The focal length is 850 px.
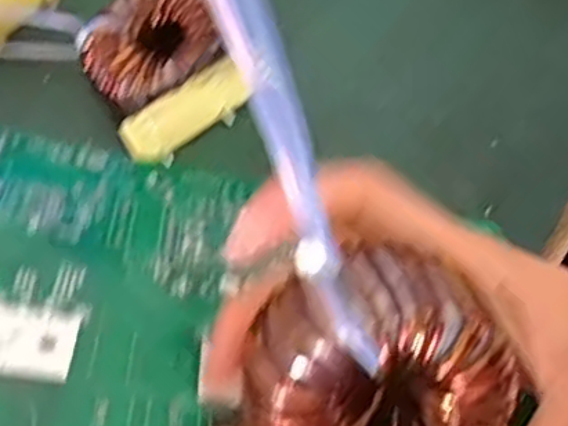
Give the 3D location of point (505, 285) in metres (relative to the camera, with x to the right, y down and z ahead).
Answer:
(0.062, 0.020, 0.238)

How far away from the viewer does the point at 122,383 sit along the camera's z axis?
25.5 cm

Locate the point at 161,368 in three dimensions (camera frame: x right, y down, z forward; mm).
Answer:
(-37, 47, 265)

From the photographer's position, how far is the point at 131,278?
0.962 feet

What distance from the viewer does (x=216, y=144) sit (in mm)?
409

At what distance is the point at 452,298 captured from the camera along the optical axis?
0.700 feet

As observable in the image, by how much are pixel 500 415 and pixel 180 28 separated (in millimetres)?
248

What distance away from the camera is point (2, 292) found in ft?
0.898

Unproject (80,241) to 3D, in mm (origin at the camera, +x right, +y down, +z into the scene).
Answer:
(-71, 10, 304)

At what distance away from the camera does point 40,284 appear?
0.919 feet

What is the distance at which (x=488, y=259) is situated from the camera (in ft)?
0.794

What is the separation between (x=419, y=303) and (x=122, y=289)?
11.8 cm

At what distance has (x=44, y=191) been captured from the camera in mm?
321

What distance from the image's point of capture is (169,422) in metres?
0.249
